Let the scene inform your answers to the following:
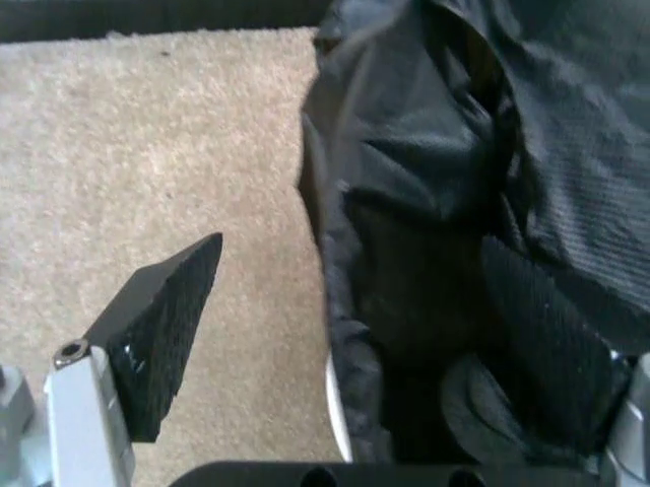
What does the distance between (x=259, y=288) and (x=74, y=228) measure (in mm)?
218

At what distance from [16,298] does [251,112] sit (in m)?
0.306

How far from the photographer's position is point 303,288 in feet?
1.229

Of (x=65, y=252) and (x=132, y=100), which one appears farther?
(x=132, y=100)

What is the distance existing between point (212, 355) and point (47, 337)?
164mm

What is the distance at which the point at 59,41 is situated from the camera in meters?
0.454

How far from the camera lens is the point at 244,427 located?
12.59 inches

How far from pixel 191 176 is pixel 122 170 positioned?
84 millimetres

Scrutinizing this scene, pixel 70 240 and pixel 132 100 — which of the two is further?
pixel 132 100

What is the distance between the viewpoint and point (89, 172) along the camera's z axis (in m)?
0.399

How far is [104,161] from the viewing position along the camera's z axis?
1.331ft

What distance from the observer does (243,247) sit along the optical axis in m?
0.386

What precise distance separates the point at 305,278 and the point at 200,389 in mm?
139

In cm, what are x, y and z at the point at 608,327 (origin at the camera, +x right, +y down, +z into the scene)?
(6.7, 1.4, 7.6)

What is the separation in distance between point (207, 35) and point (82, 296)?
0.323 m

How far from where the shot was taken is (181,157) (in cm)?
41.9

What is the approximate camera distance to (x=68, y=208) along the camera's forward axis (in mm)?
380

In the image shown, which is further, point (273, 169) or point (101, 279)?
point (273, 169)

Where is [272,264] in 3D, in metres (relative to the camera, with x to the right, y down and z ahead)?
(-0.058, 0.014, 0.383)

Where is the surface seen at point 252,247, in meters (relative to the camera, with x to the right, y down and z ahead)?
(-0.083, -0.001, 0.388)

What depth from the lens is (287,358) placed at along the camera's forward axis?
34.5 centimetres
